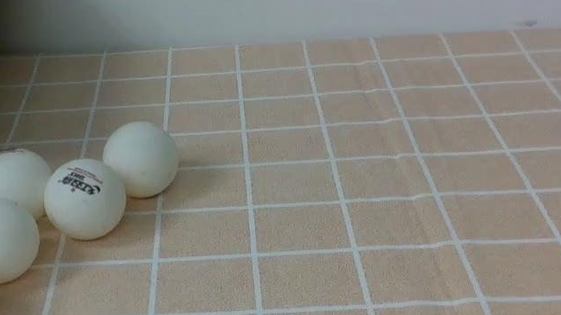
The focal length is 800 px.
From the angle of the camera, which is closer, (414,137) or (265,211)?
(265,211)

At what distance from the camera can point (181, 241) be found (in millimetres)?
389

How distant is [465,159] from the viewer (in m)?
0.45

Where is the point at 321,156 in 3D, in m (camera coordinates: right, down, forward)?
(0.023, 0.000, 0.452)

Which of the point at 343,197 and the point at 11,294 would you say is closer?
the point at 11,294

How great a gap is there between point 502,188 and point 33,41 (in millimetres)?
341

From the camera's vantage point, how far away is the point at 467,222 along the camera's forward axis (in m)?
0.40

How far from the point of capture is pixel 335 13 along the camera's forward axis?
57.2 centimetres

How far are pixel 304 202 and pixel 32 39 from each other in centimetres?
26.9

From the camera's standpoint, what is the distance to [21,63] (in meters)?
0.56

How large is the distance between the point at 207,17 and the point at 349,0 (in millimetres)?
99

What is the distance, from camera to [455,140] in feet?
1.52

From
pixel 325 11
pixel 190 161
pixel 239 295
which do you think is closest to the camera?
pixel 239 295

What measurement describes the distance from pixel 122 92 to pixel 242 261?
0.19m

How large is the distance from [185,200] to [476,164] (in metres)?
0.16

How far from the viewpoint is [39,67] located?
54.9 centimetres

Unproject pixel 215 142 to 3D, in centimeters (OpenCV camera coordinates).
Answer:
(-3.8, -0.9, 46.6)

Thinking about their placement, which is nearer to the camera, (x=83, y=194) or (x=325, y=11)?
(x=83, y=194)

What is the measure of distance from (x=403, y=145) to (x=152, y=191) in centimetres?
14.6

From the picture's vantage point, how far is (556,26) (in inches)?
23.09

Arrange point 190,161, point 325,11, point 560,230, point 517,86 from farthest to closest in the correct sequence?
point 325,11 → point 517,86 → point 190,161 → point 560,230

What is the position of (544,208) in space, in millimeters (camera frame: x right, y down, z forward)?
(128, 25, 411)

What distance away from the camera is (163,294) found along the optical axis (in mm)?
357
